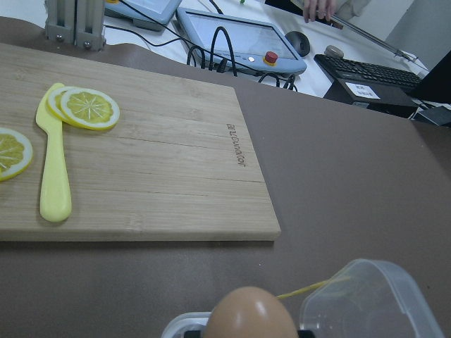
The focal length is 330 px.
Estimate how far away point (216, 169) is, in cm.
35.5
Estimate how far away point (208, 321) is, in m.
0.152
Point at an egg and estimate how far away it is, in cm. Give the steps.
Pixel: (249, 313)
Opposite edges: (212, 312), (287, 312)
Size in pixels = 287 - 212 = 75 px
True size ~ 3.5 cm
Depth = focal length * true size / size in pixels = 330 * 3.5 / 75 = 15.4 cm
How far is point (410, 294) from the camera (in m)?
0.176
